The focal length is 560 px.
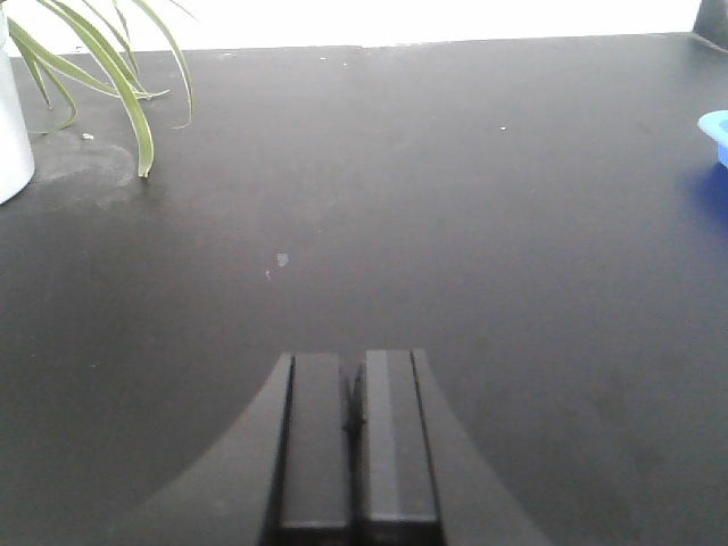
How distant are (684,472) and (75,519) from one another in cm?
25.8

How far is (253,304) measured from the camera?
34.2 centimetres

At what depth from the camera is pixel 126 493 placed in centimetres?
24.4

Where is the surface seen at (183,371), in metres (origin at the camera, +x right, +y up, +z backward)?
(-0.089, -0.065, -0.300)

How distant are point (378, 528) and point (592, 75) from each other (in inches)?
26.18

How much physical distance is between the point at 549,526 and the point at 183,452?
16.1 centimetres

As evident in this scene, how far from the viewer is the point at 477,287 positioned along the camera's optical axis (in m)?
0.347

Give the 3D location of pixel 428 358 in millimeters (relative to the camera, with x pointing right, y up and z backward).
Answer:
(42, -59, -300)

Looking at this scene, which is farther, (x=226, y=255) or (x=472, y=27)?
(x=472, y=27)

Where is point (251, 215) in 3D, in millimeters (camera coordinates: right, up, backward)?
(-74, 25, -423)

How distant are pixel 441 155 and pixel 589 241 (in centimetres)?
15.9

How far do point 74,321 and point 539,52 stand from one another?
2.031 ft

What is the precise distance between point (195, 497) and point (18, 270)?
366mm

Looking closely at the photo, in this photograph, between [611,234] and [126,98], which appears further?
[126,98]

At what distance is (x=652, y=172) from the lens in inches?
17.85

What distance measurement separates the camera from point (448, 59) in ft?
2.293

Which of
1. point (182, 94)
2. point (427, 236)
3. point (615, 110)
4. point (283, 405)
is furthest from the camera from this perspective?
point (182, 94)

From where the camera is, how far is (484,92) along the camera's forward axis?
1.990 feet

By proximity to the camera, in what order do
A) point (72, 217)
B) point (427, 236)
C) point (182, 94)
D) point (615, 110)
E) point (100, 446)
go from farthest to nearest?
point (182, 94) > point (615, 110) > point (72, 217) > point (427, 236) > point (100, 446)

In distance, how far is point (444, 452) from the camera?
0.281 ft

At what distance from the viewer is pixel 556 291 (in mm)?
340

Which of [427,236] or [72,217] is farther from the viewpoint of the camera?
[72,217]

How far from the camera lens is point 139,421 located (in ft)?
0.900
